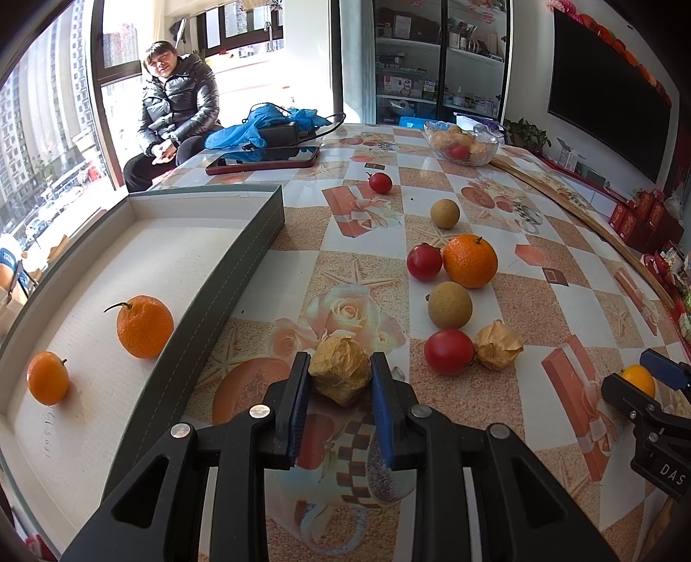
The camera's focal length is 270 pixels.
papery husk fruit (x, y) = (340, 375)
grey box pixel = (242, 263)
